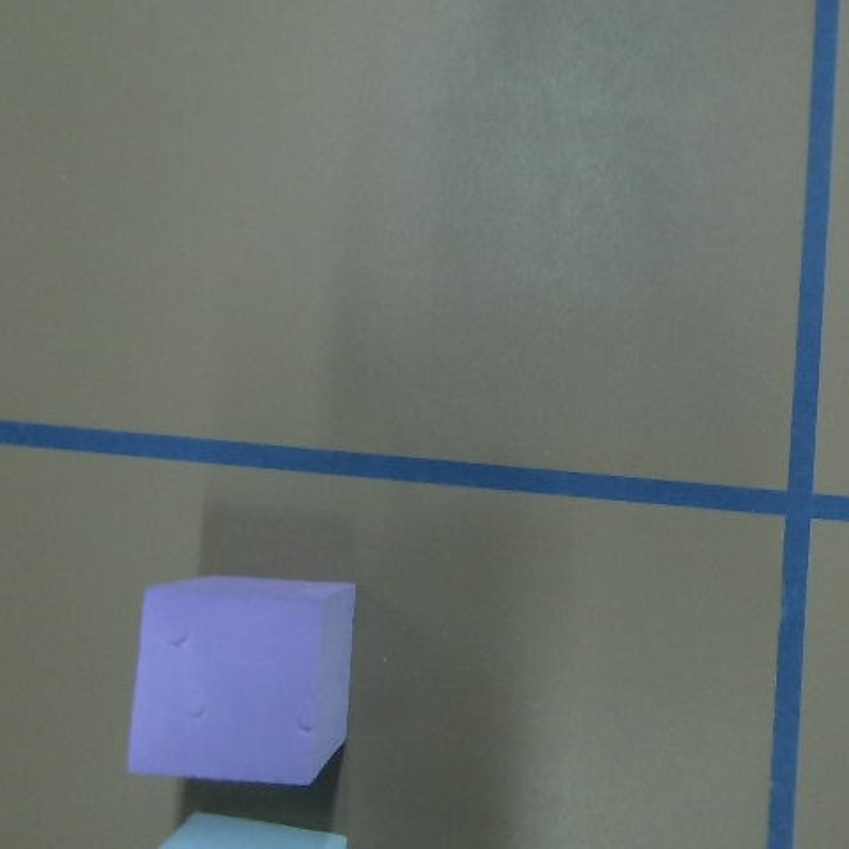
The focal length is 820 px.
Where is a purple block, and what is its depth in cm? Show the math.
Position in the image: (241, 699)
Opposite edges: (136, 672), (348, 686)
Size in the image = sqrt((348 - 136)^2 + (686 - 672)^2) = 212 px
True size: about 7.7 cm
Distance = focal length * true size / size in the image = 820 * 7.7 / 212 = 29.8 cm
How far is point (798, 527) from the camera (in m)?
0.331
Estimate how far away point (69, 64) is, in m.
0.366
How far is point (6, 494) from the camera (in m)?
0.344
